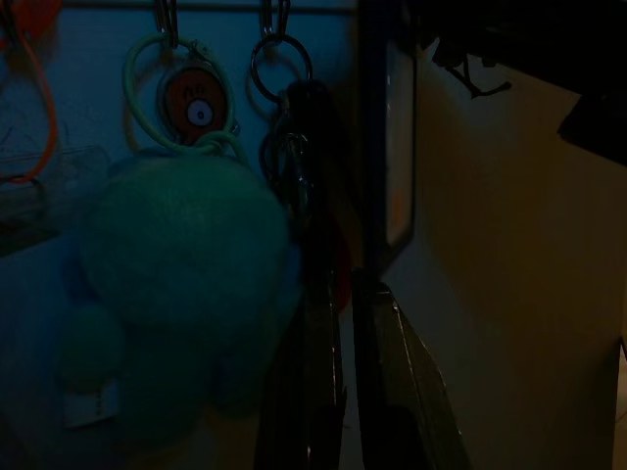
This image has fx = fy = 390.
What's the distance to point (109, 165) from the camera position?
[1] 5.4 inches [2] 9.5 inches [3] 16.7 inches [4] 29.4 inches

[1]

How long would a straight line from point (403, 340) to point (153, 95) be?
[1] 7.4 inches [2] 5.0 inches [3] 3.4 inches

[2]

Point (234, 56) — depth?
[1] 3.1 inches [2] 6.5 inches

[2]

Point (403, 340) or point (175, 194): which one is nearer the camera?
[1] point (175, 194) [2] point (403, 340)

[2]

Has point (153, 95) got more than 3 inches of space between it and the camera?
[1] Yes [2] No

[1]

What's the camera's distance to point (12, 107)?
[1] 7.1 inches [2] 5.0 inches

[2]

